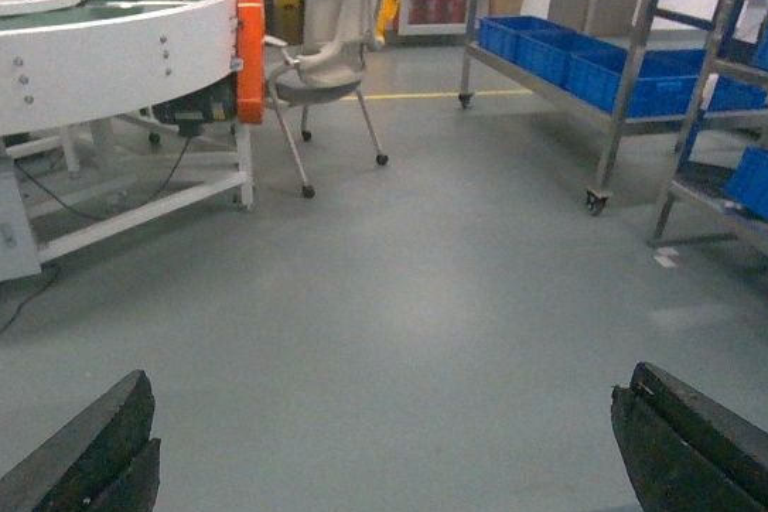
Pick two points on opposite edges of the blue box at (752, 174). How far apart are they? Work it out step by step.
Physical size ~ 20.2 cm
Opposite edges: (752, 147), (752, 211)
Apparent size = 211 - 147 = 64 px
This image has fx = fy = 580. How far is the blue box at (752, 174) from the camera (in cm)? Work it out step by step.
Depth = focal length * physical size / apparent size = 580 * 20.2 / 64 = 183.1 cm
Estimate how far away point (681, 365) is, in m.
1.572
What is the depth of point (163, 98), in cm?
162.3
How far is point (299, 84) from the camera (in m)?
2.345
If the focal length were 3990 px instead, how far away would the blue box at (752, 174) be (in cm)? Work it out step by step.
Depth = focal length * physical size / apparent size = 3990 * 20.2 / 64 = 1259.3 cm
